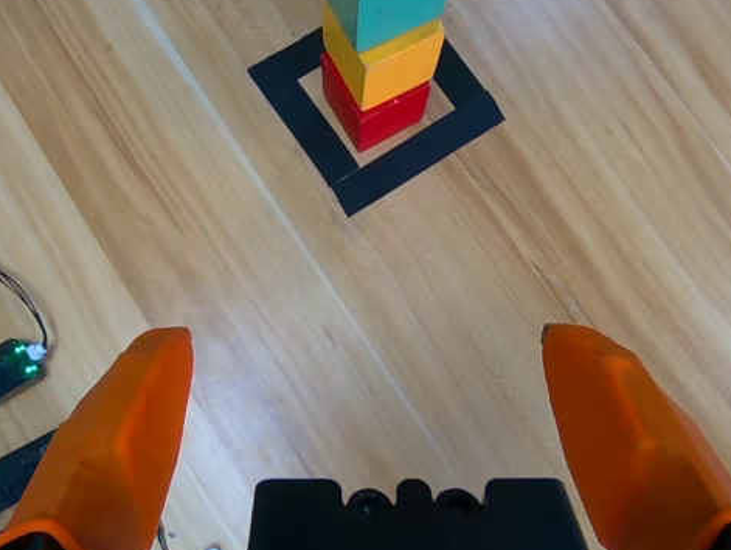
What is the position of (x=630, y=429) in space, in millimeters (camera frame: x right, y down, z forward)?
(46, 27, 104)

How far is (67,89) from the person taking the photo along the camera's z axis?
33.7 cm

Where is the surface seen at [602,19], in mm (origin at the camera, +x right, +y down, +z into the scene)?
(133, -143, 353)

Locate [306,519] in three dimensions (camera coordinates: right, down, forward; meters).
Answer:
(-0.007, 0.030, 0.074)

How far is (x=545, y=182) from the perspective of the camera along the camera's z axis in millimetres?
335

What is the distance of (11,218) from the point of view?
1.056 ft

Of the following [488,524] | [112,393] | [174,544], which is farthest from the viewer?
[174,544]

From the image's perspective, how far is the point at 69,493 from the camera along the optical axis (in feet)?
0.283

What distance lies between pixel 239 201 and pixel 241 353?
8.2 cm

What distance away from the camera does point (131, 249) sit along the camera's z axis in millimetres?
321

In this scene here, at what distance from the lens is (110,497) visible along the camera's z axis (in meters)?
0.095

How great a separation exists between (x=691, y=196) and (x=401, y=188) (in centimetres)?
15.7

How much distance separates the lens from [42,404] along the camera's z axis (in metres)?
0.304

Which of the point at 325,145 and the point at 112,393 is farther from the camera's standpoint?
the point at 325,145

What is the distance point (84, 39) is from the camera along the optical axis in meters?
0.342

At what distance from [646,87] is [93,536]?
1.161ft

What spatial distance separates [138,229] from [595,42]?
10.70 inches

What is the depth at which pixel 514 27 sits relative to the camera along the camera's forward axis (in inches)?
13.83

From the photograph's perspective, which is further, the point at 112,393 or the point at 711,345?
the point at 711,345

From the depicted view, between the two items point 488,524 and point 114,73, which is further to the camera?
point 114,73

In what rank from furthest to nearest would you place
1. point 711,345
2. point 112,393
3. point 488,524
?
1. point 711,345
2. point 112,393
3. point 488,524

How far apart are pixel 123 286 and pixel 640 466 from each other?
0.278 metres

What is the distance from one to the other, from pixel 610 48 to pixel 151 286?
0.933ft
